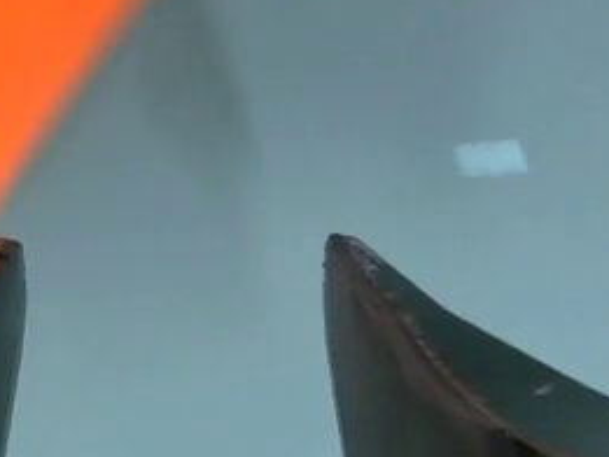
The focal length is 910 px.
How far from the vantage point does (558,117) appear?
18.2 cm

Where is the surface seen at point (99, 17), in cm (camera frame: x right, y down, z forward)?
(-3.9, -4.0, 16.6)

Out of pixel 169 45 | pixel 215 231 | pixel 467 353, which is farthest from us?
pixel 215 231

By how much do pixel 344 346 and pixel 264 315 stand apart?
0.240ft

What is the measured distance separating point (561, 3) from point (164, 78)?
0.074 meters

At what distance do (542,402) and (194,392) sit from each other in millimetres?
140

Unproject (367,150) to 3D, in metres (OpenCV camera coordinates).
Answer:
(0.012, -0.016, 0.184)

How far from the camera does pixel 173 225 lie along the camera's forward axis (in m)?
0.192

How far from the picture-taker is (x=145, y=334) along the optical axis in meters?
0.208

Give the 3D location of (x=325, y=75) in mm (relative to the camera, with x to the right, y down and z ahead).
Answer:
(4, -29, 175)

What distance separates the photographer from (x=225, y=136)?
0.595 feet

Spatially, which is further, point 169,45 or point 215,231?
point 215,231

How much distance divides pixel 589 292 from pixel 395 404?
11.2cm

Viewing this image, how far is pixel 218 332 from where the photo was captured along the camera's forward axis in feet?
0.681

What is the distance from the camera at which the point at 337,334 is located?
0.461 ft

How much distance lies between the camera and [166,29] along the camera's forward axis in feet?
0.552

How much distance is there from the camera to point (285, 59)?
0.568 feet

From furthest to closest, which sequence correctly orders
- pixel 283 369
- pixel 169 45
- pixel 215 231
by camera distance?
pixel 283 369
pixel 215 231
pixel 169 45

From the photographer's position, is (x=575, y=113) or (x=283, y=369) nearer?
(x=575, y=113)

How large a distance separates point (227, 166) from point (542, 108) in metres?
0.062

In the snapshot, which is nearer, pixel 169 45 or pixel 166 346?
pixel 169 45

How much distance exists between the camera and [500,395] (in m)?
0.088

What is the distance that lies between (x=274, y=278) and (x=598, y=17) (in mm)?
82
